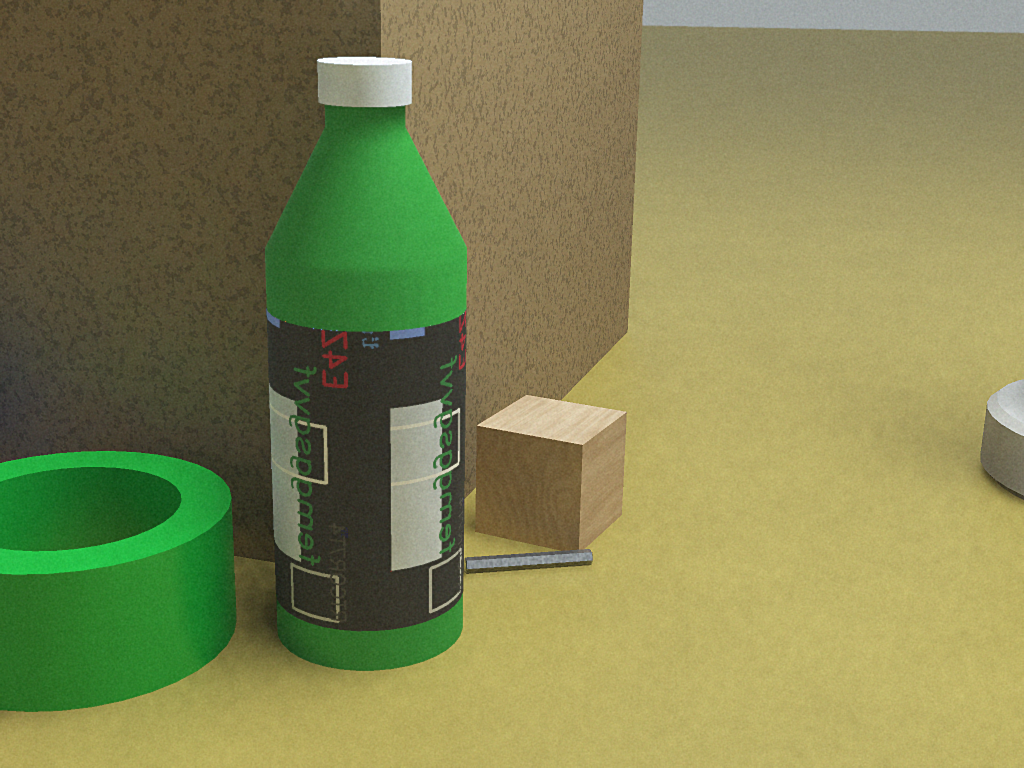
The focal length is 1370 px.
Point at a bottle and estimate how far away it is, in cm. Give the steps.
Position in the image: (367, 387)
Opposite edges: (366, 58), (366, 670)
Apparent size = 670 - 58 = 612 px
Physical size ≈ 20.2 cm
Depth = focal length · physical size / apparent size = 1370 · 20.2 / 612 = 45.2 cm
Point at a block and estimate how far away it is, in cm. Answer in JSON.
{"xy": [550, 472], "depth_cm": 55.8}
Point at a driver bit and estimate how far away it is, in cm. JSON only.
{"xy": [528, 561], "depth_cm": 54.5}
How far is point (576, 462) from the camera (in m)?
0.55
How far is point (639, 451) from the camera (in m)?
0.68
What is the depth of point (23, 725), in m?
0.43
